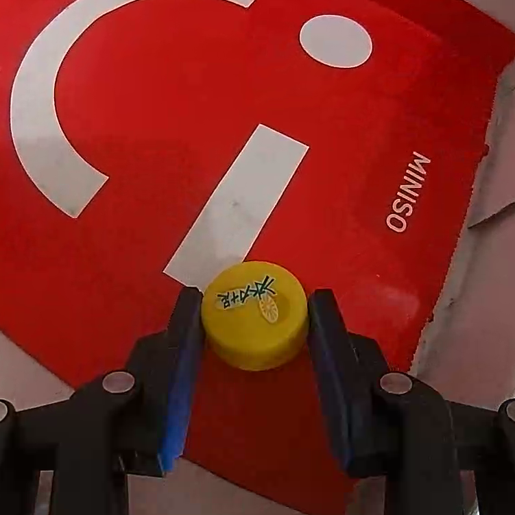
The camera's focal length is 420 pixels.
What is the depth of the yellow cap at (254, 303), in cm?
11.9
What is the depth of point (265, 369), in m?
0.12
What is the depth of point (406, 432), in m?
0.06
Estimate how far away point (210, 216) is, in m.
0.14
